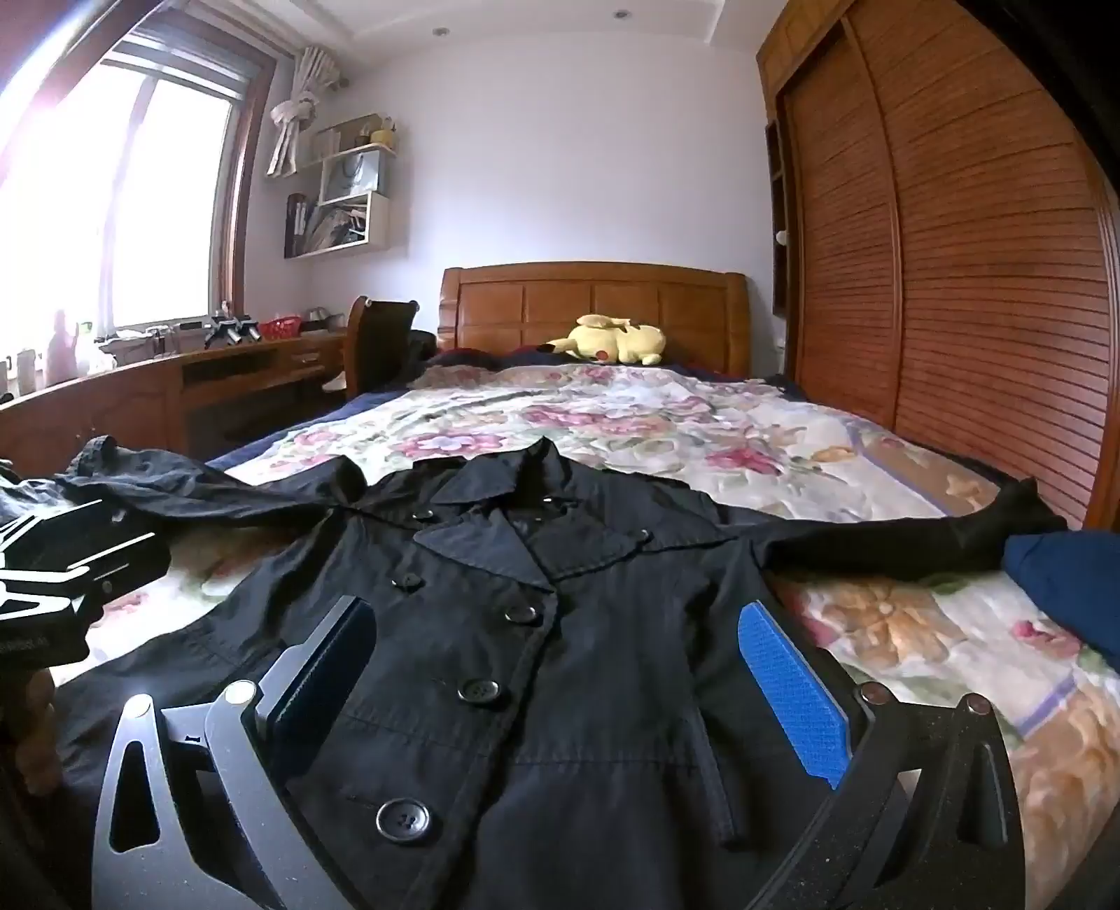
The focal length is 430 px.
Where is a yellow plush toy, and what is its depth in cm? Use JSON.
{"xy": [604, 339], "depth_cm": 163.7}
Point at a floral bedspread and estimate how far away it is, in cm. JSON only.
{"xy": [845, 481], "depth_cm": 55.2}
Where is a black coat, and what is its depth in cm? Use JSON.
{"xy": [628, 769], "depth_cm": 16.2}
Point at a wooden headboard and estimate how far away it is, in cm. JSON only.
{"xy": [491, 308], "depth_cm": 185.8}
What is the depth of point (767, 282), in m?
1.75
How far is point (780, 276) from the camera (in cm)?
166.5
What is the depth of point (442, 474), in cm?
54.6
